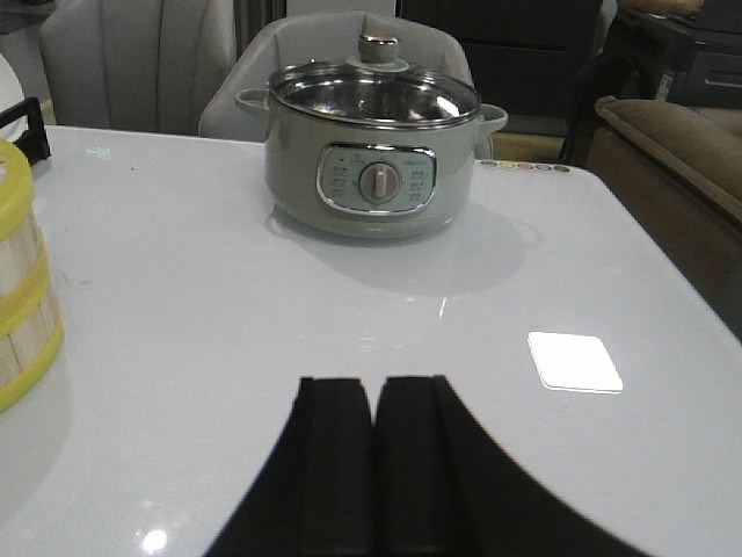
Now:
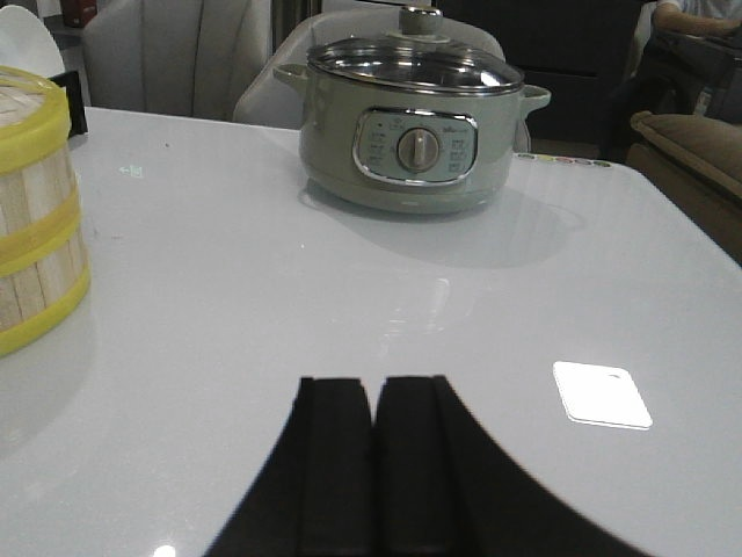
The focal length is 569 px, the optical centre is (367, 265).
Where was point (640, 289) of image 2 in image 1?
[592, 311]
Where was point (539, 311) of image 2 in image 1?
[496, 342]
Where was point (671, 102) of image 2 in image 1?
[635, 83]
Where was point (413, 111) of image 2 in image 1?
[373, 147]
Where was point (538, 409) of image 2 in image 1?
hidden
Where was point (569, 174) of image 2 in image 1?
[530, 182]
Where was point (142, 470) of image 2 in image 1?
[123, 539]
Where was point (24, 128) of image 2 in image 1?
out of view
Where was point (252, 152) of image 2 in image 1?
[218, 172]
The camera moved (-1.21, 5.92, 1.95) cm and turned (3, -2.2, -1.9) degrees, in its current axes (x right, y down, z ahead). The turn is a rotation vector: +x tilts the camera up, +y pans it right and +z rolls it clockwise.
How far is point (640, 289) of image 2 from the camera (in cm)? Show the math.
Match in image 1: (592, 311)
Lens distortion: small
Corrected for the turn = (592, 311) rotated by (-3, 2.2, 1.9) degrees = (617, 350)
Disparity in y = 350 - 289 = 61 px
Pixels from centre = 350 - 265 = 85 px
Depth = (focal length · move down - pixels from centre · move ahead) / disparity = (569 · 5.92 - 85 · 1.95) / 61 = (3368.48 - 165.75) / 61 = 3202.73 / 61 = 52.5 cm
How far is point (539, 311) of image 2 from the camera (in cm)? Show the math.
Match in image 1: (496, 342)
Lens distortion: small
Corrected for the turn = (496, 342) rotated by (-3, 2.2, 1.9) degrees = (517, 378)
Disparity in y = 378 - 311 = 67 px
Pixels from centre = 378 - 265 = 113 px
Depth = (focal length · move down - pixels from centre · move ahead) / disparity = (569 · 5.92 - 113 · 1.95) / 67 = (3368.48 - 220.35) / 67 = 3148.13 / 67 = 47.0 cm
